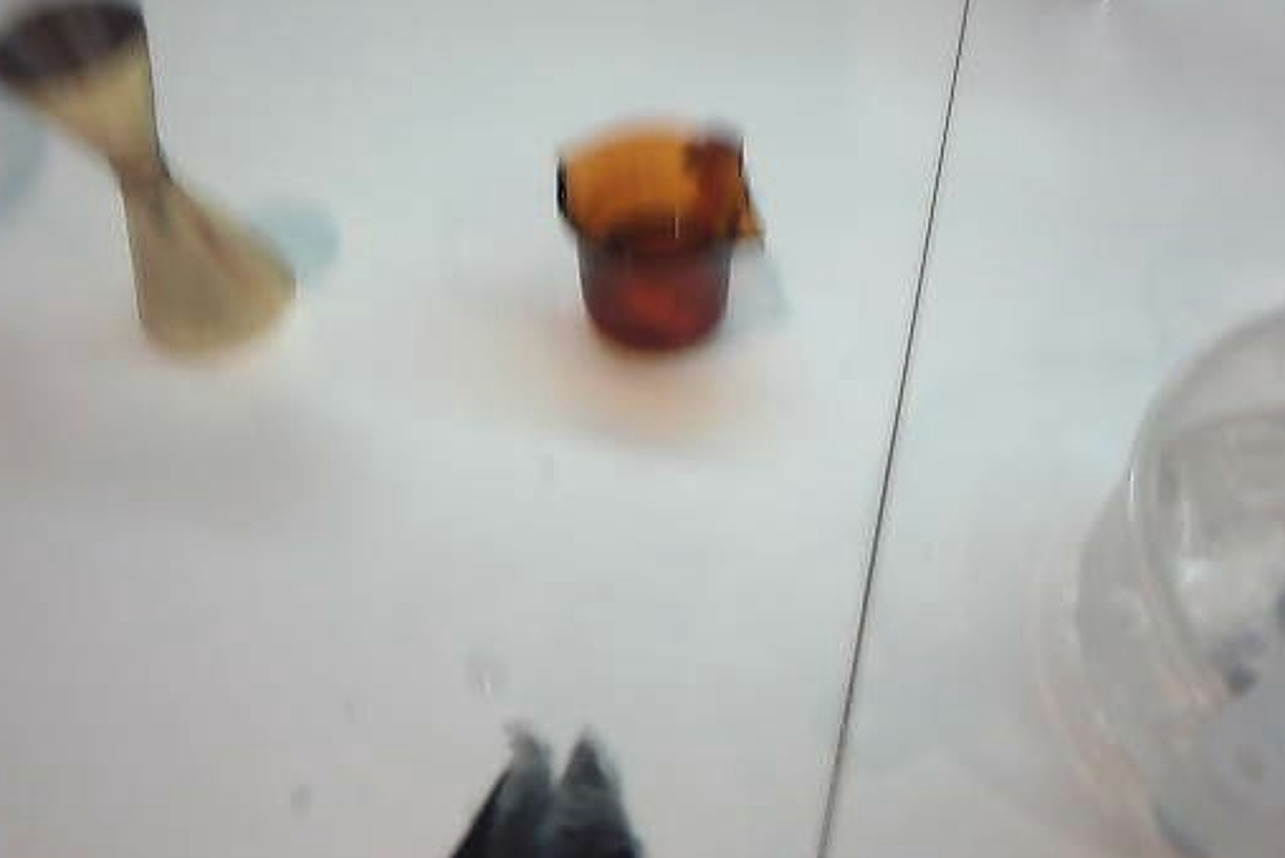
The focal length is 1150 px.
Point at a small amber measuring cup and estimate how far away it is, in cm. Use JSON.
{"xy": [658, 211], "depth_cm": 38.6}
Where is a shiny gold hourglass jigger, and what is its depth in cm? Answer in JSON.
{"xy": [67, 51], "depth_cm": 31.1}
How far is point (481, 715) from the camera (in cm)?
32.1
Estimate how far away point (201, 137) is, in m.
0.45
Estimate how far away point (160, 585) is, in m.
0.34
